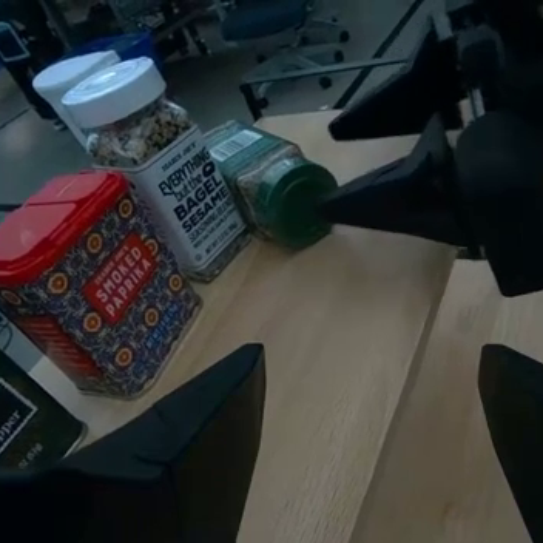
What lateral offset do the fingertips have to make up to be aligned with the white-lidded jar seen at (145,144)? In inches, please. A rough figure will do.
4 in to the left.
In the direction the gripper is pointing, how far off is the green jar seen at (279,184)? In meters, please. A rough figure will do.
0.16 m.
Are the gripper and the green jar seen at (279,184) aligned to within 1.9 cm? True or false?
False.
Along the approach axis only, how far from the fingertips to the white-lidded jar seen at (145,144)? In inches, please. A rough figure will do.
5 in.
